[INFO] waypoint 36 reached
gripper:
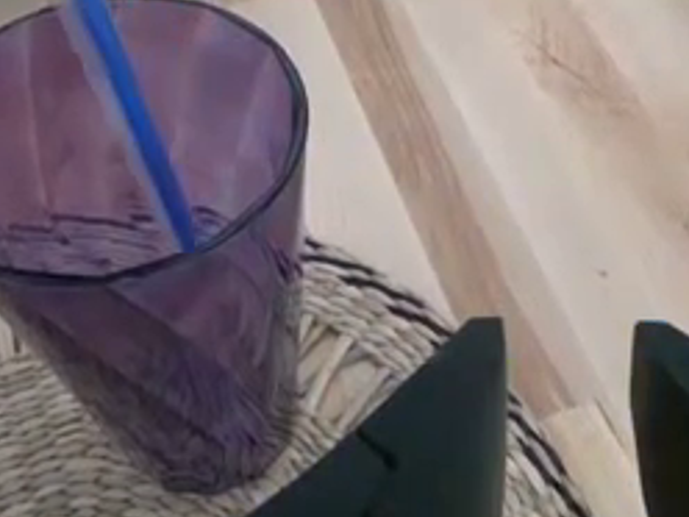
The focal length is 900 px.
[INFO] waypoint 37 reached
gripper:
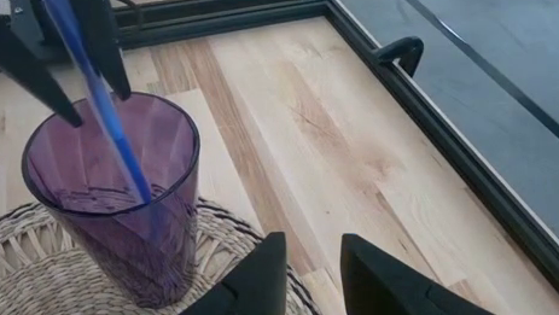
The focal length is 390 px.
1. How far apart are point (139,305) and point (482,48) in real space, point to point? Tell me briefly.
The 3D distance between point (139,305) and point (482,48) comes to 234.0 cm.
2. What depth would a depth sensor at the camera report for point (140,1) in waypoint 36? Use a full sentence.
The z-distance from the camera to point (140,1) in waypoint 36 is 23.4 cm.
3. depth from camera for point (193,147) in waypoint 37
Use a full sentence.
Seen from the camera, point (193,147) in waypoint 37 lies at a depth of 21.2 cm.
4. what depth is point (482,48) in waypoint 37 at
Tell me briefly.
Point (482,48) in waypoint 37 sits 216.6 cm from the camera.
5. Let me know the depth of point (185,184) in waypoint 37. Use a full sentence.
Point (185,184) in waypoint 37 appears at a camera distance of 19.9 cm.
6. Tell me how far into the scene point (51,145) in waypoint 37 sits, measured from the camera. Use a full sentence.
Point (51,145) in waypoint 37 has a depth from the camera of 21.4 cm.
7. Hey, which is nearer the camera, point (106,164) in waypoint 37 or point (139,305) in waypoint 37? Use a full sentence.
Between point (106,164) in waypoint 37 and point (139,305) in waypoint 37, the lens is nearest to point (106,164) in waypoint 37.
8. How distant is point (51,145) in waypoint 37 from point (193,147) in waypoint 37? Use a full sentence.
Measured point to point, point (193,147) in waypoint 37 and point (51,145) in waypoint 37 are 7.9 cm apart.
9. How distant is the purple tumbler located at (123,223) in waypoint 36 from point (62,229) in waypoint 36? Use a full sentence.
Taking depth into account, point (62,229) in waypoint 36 and the purple tumbler located at (123,223) in waypoint 36 are 1.9 cm apart.
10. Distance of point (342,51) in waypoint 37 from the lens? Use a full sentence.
The z-distance from the camera to point (342,51) in waypoint 37 is 55.1 cm.
